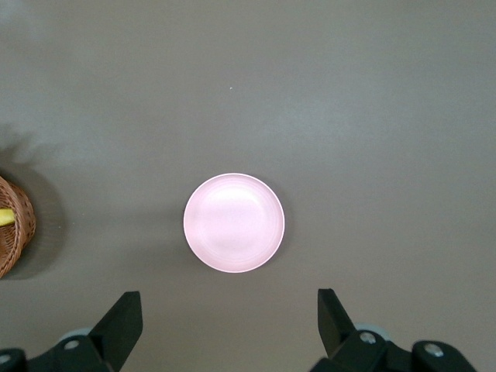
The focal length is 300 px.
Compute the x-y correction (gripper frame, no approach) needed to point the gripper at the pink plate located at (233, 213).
The sideways and vertical offset from the gripper's axis to the pink plate located at (233, 213) is 17 millimeters left and 42 millimeters down.

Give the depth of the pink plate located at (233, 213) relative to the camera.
The picture puts the pink plate at a depth of 597 millimeters.

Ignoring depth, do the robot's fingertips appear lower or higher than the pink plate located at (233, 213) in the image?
The robot's fingertips are lower in the image.

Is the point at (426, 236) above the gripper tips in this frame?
Yes.

